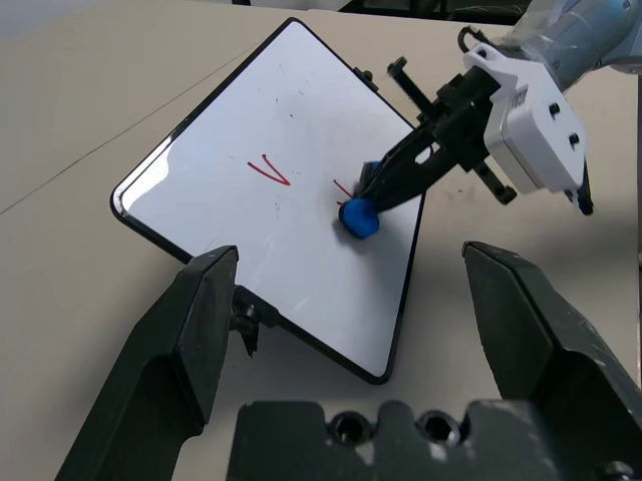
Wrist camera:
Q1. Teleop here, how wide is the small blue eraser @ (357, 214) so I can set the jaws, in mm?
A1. 32

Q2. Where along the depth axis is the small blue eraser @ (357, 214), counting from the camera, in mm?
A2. 304

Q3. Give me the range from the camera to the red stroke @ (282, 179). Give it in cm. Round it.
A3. 29

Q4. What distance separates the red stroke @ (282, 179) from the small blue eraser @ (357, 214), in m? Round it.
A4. 0.06

